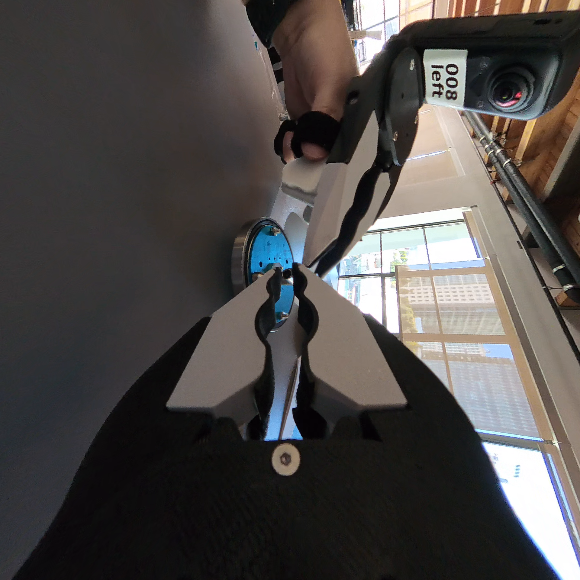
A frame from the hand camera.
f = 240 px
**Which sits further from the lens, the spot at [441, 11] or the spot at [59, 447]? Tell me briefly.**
the spot at [441, 11]

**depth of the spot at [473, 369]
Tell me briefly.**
3.09 m.

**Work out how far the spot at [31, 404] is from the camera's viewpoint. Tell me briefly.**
0.08 m from the camera.

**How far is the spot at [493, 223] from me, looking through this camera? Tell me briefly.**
3.94 m or so.

